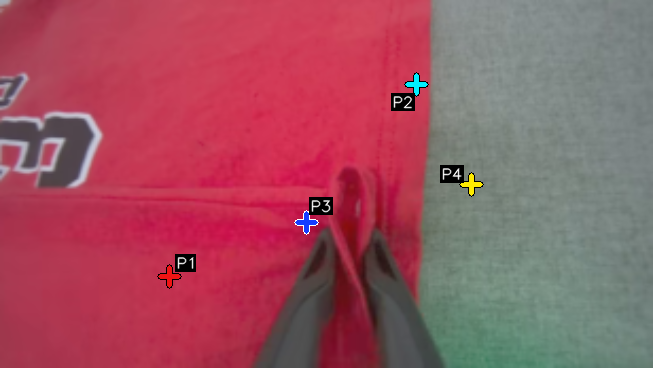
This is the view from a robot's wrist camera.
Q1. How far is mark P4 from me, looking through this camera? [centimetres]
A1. It's 9.9 centimetres away.

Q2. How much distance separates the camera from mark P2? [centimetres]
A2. About 11.8 centimetres from the camera.

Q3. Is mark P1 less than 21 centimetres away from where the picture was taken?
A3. yep

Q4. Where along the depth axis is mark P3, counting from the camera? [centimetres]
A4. It's 10.2 centimetres away.

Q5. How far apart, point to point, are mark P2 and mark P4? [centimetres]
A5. Estimated: 4.7 centimetres.

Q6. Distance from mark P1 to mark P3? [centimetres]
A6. It's about 5.4 centimetres.

